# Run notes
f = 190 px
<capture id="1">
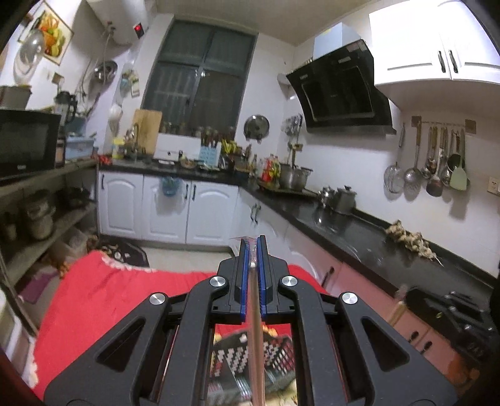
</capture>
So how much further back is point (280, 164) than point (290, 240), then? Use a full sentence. The camera's distance to point (280, 164) is greater than its distance to point (290, 240) by 0.57 m.
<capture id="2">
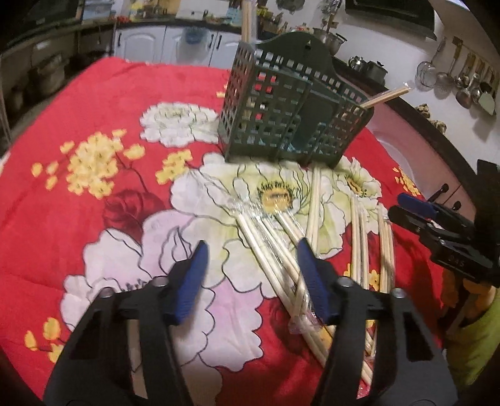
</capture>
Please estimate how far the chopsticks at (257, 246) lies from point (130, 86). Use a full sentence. A straight line from the chopsticks at (257, 246) to point (130, 86) would be 0.35 m long.
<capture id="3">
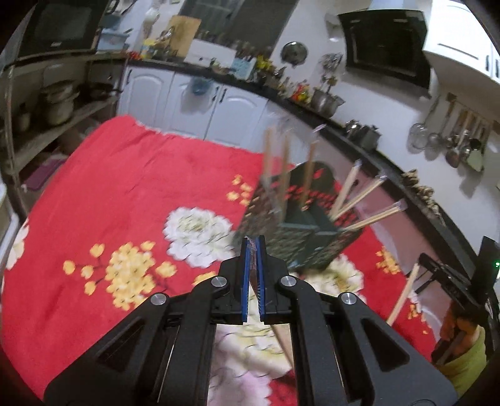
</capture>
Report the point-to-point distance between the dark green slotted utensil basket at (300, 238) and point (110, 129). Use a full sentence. The estimated distance from point (110, 129) to the dark green slotted utensil basket at (300, 238) is 0.48 m.
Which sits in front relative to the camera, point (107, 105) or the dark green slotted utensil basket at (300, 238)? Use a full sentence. In the comparison between point (107, 105) and the dark green slotted utensil basket at (300, 238), the closer to the camera is the dark green slotted utensil basket at (300, 238).
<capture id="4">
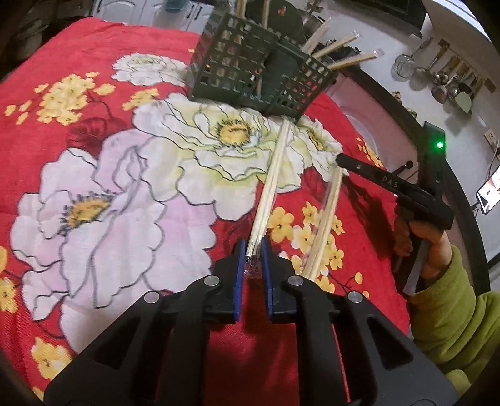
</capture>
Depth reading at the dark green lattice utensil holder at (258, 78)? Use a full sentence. From the lens, the dark green lattice utensil holder at (258, 78) is about 0.19 m away.
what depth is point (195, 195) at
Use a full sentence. In this image, the depth of point (195, 195) is roughly 0.12 m.
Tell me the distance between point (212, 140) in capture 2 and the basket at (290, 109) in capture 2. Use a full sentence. The segment joining point (212, 140) in capture 2 and the basket at (290, 109) in capture 2 has a length of 0.10 m.
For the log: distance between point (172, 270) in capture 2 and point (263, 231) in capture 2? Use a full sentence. Going straight from point (172, 270) in capture 2 to point (263, 231) in capture 2 covers 0.09 m.
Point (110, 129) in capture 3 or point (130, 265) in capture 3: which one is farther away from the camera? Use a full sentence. Comparing point (130, 265) in capture 3 and point (110, 129) in capture 3, the more distant object is point (110, 129) in capture 3.
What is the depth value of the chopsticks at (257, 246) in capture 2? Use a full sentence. Seen from the camera, the chopsticks at (257, 246) in capture 2 lies at a depth of 0.14 m.
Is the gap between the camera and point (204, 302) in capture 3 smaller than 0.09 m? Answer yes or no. Yes.
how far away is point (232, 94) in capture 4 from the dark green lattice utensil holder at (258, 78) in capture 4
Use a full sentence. The actual distance between the dark green lattice utensil holder at (258, 78) in capture 4 and point (232, 94) in capture 4 is close to 0.04 m.
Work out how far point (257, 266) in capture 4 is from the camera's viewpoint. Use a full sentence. From where the picture was taken, point (257, 266) in capture 4 is about 0.11 m away.
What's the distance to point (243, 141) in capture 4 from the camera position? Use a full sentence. From the lens, point (243, 141) in capture 4 is about 0.18 m away.
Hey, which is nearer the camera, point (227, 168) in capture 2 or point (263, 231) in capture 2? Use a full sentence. The nearer to the camera, of point (227, 168) in capture 2 and point (263, 231) in capture 2, is point (263, 231) in capture 2.
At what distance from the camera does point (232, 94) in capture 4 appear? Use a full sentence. By my estimate, point (232, 94) in capture 4 is 0.21 m from the camera.
